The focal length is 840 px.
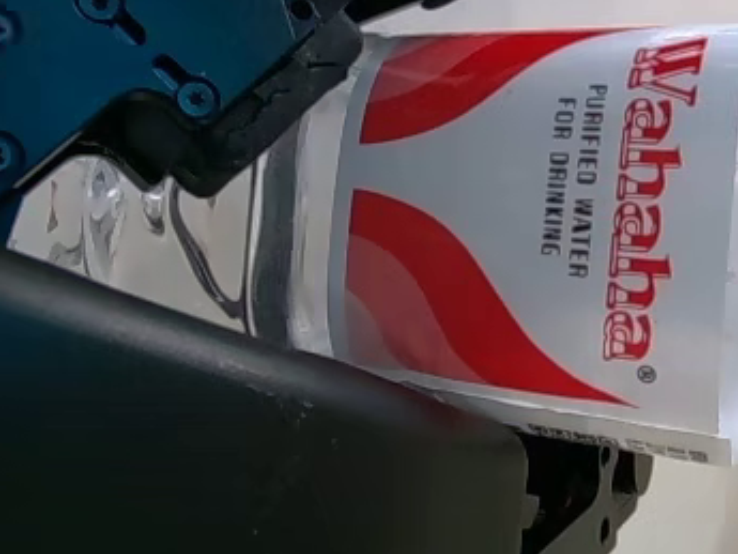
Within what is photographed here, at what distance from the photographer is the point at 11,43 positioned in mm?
72

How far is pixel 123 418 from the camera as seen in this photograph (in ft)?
0.198

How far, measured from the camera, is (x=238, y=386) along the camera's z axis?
0.065 m

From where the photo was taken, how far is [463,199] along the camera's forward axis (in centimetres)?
8.8

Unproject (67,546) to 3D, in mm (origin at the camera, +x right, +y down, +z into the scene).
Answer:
(-19, 17, 58)

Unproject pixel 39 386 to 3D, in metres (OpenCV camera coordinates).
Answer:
(-0.021, 0.007, 0.058)

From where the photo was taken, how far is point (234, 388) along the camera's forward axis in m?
0.065

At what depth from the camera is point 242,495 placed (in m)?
0.065

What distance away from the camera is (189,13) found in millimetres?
77

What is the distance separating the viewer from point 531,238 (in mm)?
85

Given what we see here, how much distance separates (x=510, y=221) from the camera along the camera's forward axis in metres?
0.086

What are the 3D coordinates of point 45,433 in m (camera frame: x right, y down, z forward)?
(-0.021, 0.010, 0.058)
